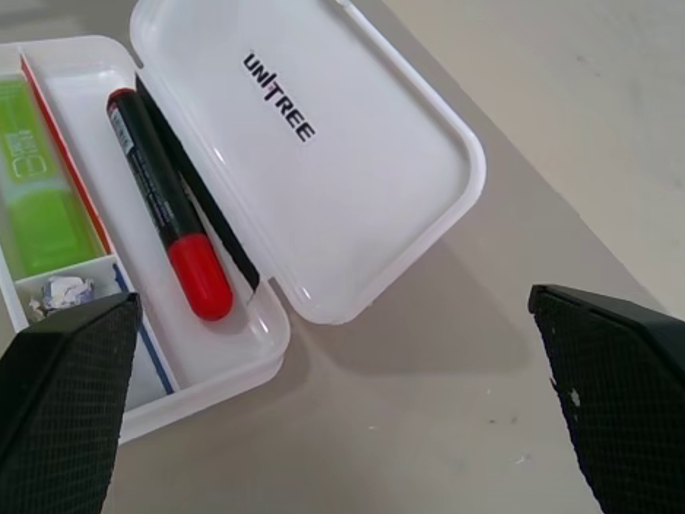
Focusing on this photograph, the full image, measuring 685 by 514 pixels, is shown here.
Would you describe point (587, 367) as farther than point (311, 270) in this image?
No

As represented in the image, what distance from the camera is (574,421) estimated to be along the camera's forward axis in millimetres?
90

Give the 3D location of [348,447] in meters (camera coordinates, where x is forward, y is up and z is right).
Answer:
(0.207, -0.069, 0.002)

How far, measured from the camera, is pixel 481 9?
451 mm

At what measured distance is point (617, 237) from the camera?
1.062ft

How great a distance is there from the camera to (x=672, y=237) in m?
0.338

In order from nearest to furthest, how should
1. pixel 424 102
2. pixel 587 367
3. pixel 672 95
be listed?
pixel 587 367
pixel 424 102
pixel 672 95

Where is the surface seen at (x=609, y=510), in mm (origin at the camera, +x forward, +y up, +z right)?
(80, -34, 36)

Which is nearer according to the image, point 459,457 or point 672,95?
point 459,457

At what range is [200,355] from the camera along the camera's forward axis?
21.2 cm

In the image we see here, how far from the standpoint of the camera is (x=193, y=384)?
204mm

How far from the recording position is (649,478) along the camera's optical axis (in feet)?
0.239

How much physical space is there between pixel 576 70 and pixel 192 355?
360mm

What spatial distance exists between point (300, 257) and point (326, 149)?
42mm

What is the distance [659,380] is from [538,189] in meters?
0.274

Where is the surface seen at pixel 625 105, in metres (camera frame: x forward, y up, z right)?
(0.420, 0.106, 0.198)

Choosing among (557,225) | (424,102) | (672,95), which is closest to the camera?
(424,102)

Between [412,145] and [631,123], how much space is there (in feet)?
0.919

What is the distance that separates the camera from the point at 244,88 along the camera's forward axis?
0.242 meters

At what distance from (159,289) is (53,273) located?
41 mm

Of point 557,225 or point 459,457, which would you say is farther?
point 557,225

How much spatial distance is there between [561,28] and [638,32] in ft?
0.265

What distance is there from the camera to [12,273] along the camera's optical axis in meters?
0.209
